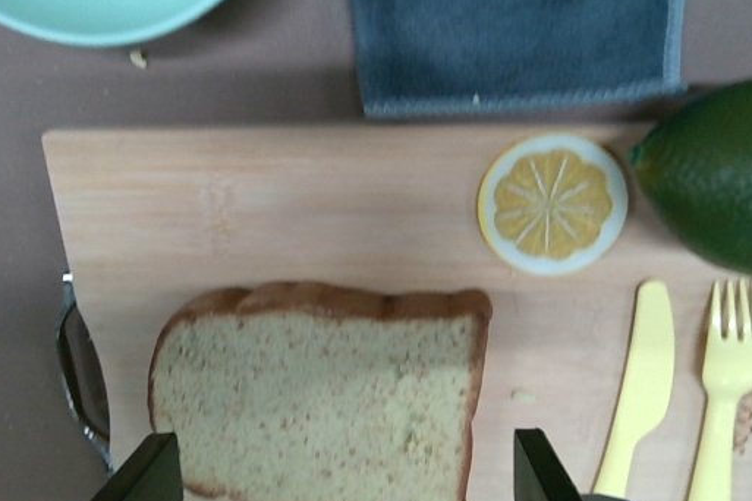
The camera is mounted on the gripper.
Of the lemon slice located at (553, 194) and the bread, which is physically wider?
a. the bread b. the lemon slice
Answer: a. the bread
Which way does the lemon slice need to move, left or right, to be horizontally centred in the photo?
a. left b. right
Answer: a. left
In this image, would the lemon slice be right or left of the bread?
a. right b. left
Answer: a. right
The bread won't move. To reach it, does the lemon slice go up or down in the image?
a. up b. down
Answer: b. down
